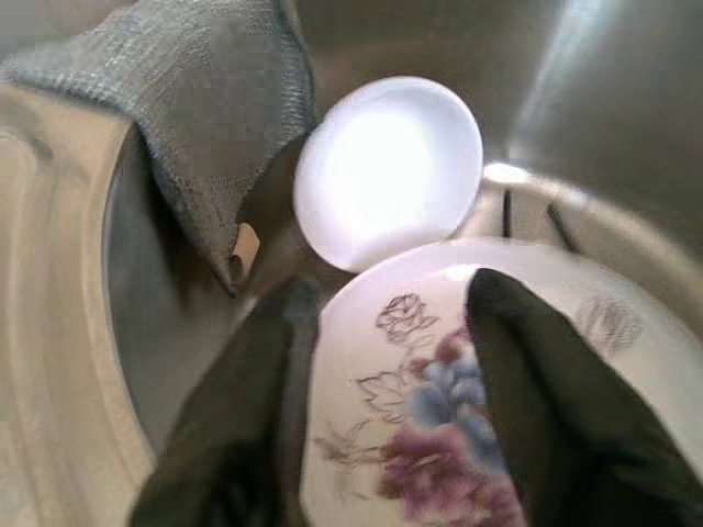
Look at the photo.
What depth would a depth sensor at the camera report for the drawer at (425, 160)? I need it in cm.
Not in the image
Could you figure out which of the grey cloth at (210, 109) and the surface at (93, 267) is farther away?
grey cloth at (210, 109)
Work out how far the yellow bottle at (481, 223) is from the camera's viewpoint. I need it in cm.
Not in the image
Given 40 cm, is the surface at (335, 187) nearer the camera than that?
Yes
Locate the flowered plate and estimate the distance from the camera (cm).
(439, 439), 18.4 cm
